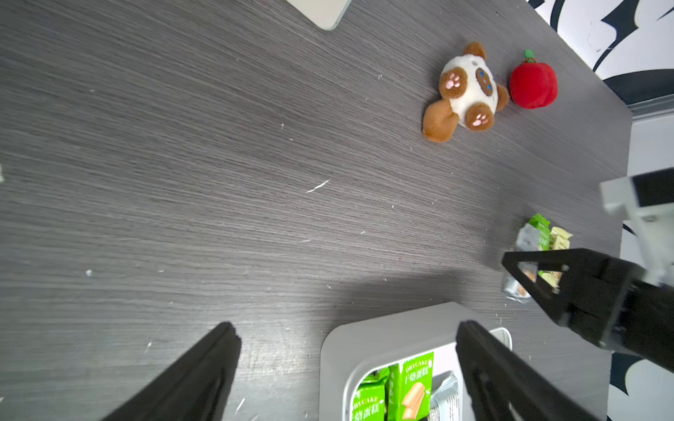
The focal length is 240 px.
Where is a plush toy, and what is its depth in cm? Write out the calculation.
Pixel: (474, 97)
Edge pixels: (423, 117), (493, 78)
Size in the image = sqrt((493 - 423)**2 + (117 - 78)**2) = 80 px
Physical size ~ 8.5 cm
Distance = focal length * physical size / size in the image = 240 * 8.5 / 80 = 25.5 cm
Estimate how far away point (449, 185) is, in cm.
28.0
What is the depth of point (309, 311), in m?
0.208
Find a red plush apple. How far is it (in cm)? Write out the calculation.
Pixel: (534, 78)
Edge pixels: (513, 71), (557, 95)
Size in the image = sqrt((557 - 513)**2 + (95 - 71)**2) = 50 px
Physical size ~ 6.6 cm
Distance = focal length * physical size / size in the image = 240 * 6.6 / 50 = 31.7 cm
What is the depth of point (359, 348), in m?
0.187
